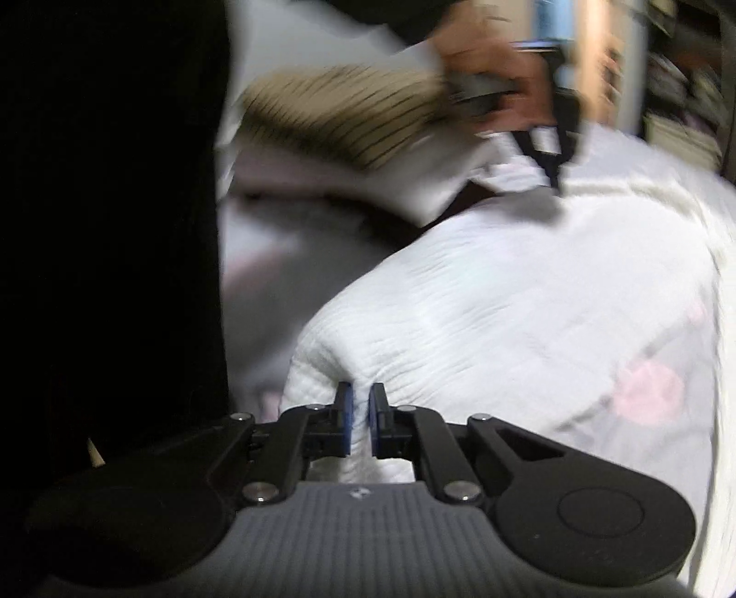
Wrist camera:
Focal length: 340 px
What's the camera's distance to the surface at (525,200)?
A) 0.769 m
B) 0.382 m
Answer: B
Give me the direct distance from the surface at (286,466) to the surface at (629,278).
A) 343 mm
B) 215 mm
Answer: A
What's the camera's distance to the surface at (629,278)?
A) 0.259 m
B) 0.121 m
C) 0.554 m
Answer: A
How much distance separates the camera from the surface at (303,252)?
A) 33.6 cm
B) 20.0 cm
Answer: A
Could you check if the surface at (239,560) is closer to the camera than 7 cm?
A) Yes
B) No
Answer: A
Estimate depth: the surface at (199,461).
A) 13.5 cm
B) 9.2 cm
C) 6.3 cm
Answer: C
